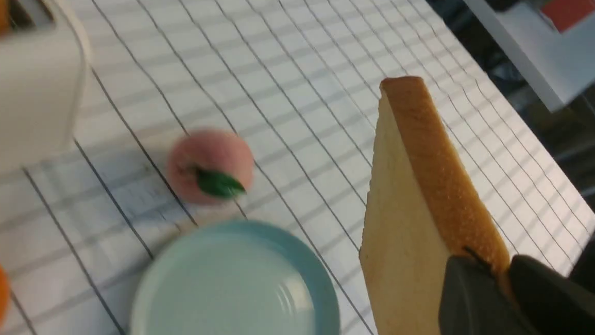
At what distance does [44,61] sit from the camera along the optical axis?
260 mm

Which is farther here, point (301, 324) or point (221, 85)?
point (221, 85)

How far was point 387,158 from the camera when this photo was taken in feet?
0.567

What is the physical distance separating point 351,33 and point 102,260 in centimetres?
50.3

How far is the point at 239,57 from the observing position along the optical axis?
1.904ft

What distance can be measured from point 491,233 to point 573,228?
80.4 centimetres

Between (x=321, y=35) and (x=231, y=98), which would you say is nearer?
(x=231, y=98)

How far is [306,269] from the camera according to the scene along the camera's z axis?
0.461m

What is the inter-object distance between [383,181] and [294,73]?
45.5 cm

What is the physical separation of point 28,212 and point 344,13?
0.537m

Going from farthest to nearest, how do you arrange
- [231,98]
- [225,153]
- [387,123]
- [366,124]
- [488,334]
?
[366,124], [231,98], [225,153], [387,123], [488,334]

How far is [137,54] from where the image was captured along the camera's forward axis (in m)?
0.503

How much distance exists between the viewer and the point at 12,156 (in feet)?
1.044

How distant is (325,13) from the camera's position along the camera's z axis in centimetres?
71.2

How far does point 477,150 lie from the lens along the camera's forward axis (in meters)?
0.750

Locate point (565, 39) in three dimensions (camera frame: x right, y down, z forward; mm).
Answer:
(719, -344, 1240)

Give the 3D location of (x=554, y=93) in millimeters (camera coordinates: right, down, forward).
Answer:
(581, -168, 1044)

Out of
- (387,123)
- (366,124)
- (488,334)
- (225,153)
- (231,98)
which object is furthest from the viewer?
(366,124)

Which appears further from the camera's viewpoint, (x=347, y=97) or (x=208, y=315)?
(x=347, y=97)

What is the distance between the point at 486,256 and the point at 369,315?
0.414 metres

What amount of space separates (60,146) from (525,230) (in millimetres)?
656

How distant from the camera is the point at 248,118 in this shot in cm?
54.3

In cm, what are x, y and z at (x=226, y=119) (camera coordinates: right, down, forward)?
(-8.0, -5.4, 52.7)
